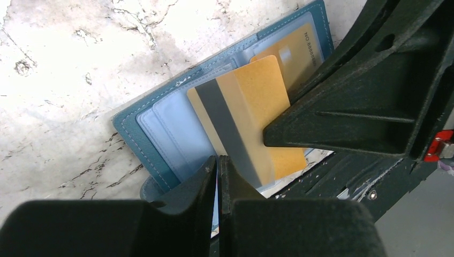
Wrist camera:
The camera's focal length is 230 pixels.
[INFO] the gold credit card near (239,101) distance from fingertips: 4.0 cm
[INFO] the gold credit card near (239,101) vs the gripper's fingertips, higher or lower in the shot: higher
